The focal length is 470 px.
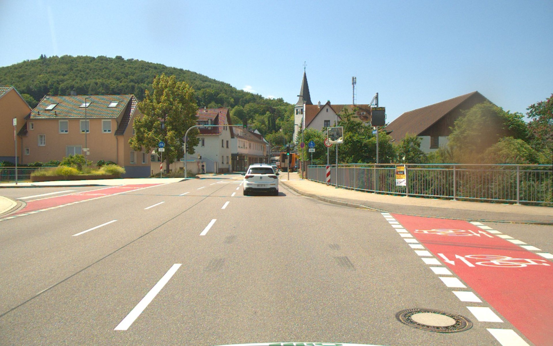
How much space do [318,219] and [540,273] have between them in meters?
6.82

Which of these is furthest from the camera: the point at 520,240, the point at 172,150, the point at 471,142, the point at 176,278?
the point at 172,150

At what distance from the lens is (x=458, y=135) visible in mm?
43801

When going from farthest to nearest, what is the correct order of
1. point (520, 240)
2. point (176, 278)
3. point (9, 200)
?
point (9, 200)
point (520, 240)
point (176, 278)

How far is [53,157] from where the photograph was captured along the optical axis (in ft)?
180

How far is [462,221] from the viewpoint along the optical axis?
1289 cm

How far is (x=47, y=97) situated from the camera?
195 ft

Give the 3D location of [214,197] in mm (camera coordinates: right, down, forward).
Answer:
(-3047, 1183, 21266)

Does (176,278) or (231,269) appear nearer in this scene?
(176,278)

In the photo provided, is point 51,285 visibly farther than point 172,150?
No

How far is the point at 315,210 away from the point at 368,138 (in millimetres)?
32381

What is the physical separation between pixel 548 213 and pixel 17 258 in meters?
13.1

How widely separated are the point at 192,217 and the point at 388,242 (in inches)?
252

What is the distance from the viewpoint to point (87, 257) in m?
7.84

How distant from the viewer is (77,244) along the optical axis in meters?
9.13

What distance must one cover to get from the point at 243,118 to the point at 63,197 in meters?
27.3

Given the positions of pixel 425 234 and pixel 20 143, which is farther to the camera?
pixel 20 143

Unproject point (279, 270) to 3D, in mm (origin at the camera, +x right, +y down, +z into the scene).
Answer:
(-27, 1408, 6886)

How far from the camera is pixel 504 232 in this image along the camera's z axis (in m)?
10.9

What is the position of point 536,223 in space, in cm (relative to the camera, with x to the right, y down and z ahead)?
(677, 135, 1234)

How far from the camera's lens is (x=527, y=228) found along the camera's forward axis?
11.6m

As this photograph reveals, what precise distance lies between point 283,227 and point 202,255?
3.78 metres

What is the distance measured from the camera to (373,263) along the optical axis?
750 cm
